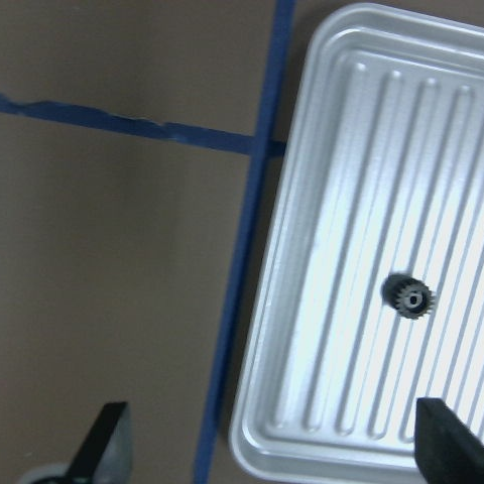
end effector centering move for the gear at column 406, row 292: 3 inches to the right, then 1 inch up
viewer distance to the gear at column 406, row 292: 10 inches
